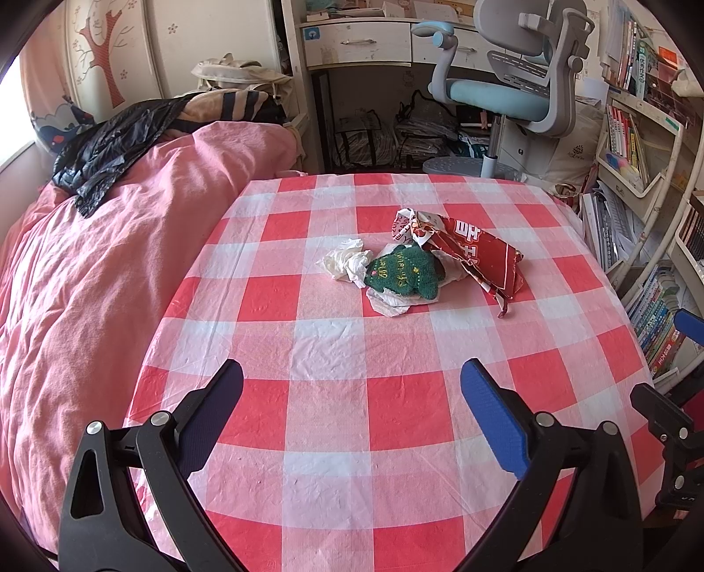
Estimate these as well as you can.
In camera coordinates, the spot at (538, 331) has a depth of 201 mm.
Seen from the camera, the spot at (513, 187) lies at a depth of 360 mm.
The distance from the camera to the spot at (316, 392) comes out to 187 mm.
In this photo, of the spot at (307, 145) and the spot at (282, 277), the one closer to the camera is the spot at (282, 277).
